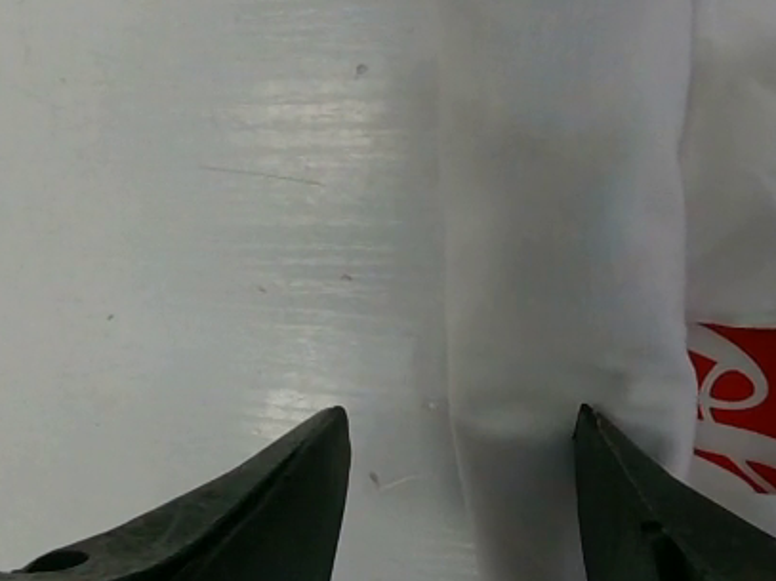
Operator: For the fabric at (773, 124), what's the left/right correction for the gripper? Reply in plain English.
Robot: 66 mm to the right to line up with the fabric.
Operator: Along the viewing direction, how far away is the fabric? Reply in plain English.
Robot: I'd say 159 mm.
